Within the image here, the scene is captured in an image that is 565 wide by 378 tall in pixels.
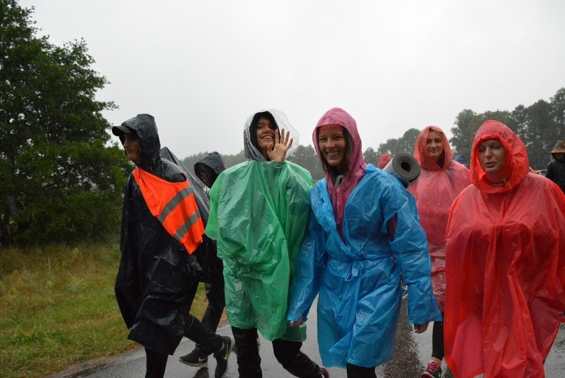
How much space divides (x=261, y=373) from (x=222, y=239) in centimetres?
92

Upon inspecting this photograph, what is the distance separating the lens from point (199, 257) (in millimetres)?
2900

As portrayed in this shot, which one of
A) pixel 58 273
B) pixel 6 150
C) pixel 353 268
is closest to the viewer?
pixel 353 268

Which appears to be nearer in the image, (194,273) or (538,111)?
(194,273)

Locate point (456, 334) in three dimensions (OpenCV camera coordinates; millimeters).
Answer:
(993, 829, 2153)

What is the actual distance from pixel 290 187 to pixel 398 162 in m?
1.11

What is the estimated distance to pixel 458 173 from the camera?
3373mm

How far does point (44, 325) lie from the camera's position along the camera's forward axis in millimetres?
4808

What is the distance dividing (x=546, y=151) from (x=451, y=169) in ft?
170

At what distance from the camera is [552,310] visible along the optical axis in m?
1.95

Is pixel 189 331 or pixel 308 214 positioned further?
pixel 189 331

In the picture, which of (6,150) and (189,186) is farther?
(6,150)

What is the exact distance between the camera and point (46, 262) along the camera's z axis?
800 centimetres

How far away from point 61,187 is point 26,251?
1.63m

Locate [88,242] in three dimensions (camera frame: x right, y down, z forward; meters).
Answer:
(-4.71, 1.31, 9.46)

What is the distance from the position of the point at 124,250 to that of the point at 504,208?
97.8 inches

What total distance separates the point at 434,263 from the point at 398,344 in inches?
39.5

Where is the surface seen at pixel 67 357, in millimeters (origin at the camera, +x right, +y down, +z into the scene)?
(-2142, 1675, 3862)

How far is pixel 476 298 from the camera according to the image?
216cm

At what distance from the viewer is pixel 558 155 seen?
712 centimetres

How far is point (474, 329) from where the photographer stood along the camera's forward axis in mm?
2119

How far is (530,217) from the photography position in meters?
1.94

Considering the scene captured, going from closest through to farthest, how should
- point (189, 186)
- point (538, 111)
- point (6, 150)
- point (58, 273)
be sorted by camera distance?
1. point (189, 186)
2. point (58, 273)
3. point (6, 150)
4. point (538, 111)
